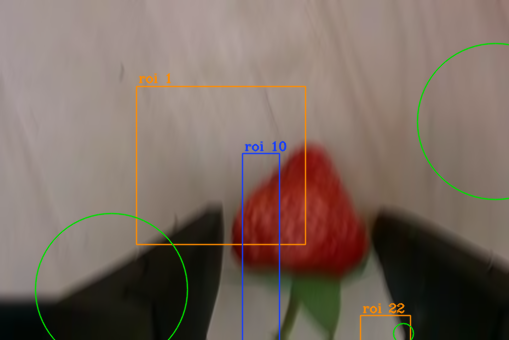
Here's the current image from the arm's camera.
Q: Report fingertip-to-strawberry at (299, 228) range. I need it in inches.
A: about 1.0 inches
